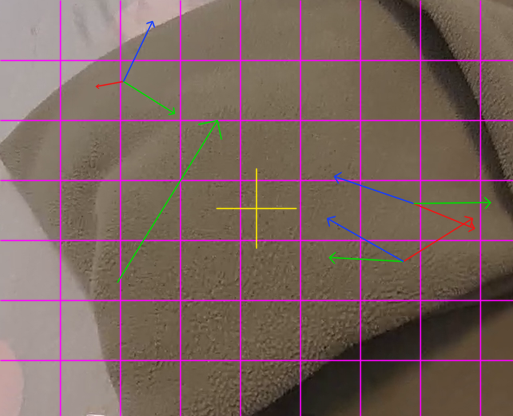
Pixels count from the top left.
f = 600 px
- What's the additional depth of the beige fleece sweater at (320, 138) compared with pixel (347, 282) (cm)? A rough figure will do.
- approximately 4 centimetres
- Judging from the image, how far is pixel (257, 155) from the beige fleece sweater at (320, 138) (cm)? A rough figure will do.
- approximately 3 centimetres
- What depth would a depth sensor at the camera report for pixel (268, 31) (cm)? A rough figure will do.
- approximately 27 centimetres
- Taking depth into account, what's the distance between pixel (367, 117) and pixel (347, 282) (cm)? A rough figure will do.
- approximately 8 centimetres
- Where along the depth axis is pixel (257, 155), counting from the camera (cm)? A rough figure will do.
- approximately 23 centimetres
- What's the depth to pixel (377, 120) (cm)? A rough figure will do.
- approximately 24 centimetres
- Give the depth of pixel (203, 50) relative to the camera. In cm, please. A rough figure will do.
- approximately 27 centimetres
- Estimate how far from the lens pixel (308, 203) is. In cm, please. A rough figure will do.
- approximately 22 centimetres
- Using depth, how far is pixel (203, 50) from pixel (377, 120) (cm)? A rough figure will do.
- approximately 9 centimetres
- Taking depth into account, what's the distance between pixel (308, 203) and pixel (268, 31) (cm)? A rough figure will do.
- approximately 10 centimetres
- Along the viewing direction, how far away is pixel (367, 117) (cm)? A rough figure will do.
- approximately 24 centimetres
